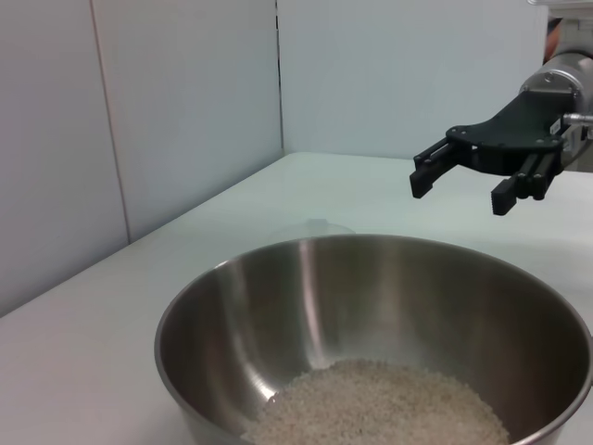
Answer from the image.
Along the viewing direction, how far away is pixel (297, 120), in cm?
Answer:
95.1
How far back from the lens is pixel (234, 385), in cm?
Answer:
35.6
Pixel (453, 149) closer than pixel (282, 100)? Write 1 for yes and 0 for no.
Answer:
1
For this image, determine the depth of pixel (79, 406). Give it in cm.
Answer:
38.6
